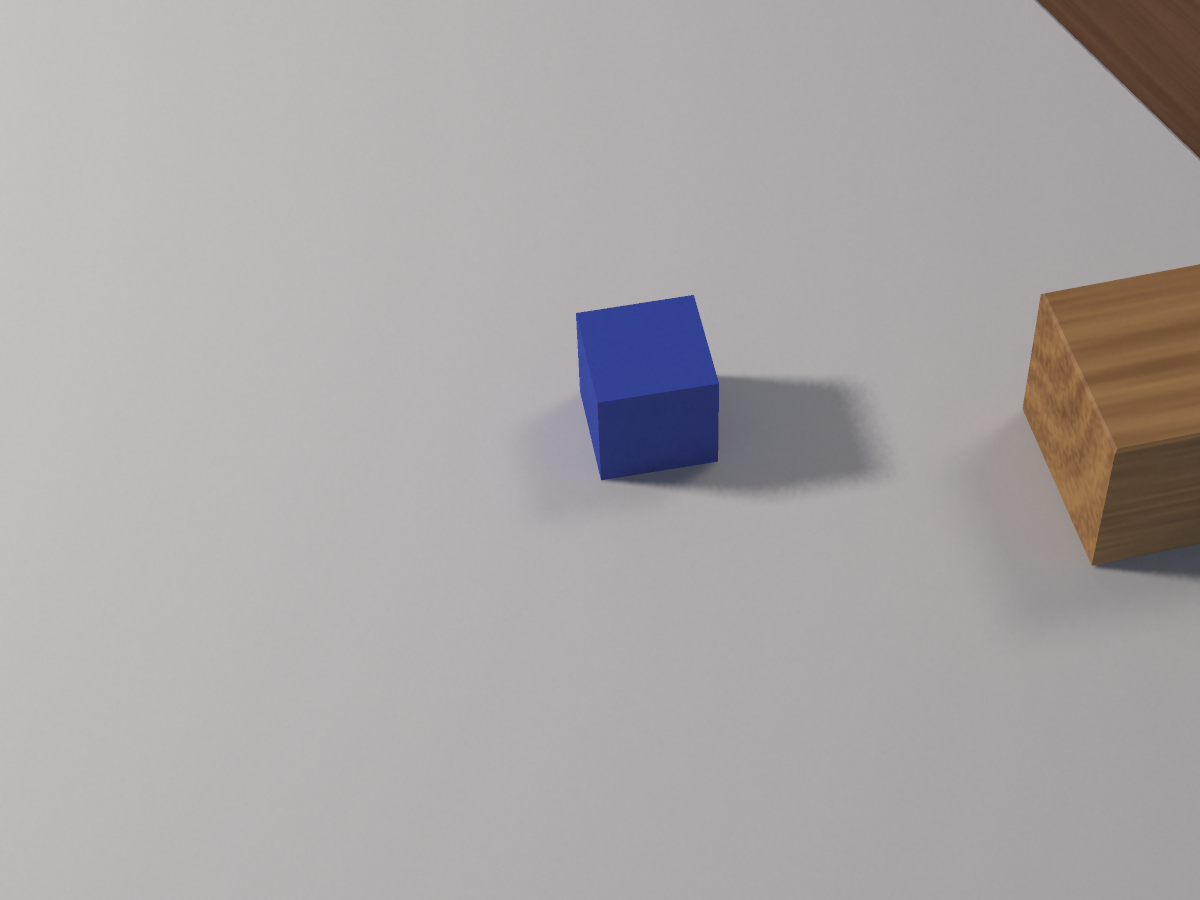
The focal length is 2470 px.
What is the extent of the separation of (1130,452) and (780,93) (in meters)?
0.128

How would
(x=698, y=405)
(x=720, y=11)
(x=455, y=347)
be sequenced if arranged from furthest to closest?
(x=720, y=11), (x=455, y=347), (x=698, y=405)

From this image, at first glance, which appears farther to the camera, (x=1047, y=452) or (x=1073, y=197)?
(x=1073, y=197)

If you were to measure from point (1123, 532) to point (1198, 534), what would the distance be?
1.4cm

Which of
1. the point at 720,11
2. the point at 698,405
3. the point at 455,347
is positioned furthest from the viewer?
the point at 720,11

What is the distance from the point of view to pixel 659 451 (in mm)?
416

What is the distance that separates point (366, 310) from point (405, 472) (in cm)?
3.9

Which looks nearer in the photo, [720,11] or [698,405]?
[698,405]

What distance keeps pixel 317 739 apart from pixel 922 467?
0.368 feet

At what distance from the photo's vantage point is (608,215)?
459mm

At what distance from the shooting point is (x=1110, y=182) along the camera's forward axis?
46.1 centimetres

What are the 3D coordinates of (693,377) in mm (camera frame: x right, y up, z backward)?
(15, 12, -406)

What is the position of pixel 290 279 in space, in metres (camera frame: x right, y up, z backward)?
(-0.057, 0.031, -0.451)

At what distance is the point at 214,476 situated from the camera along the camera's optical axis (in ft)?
1.384

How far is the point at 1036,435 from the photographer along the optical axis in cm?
42.0

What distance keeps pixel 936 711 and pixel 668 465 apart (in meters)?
0.065

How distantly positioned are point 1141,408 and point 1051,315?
0.077 ft

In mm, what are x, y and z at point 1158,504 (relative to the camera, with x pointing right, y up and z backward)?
(89, -9, -395)

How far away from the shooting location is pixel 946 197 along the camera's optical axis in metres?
0.459

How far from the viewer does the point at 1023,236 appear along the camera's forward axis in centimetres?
45.2

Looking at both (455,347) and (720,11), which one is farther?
(720,11)

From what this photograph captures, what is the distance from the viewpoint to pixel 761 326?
0.440m

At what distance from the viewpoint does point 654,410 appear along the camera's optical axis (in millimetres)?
407
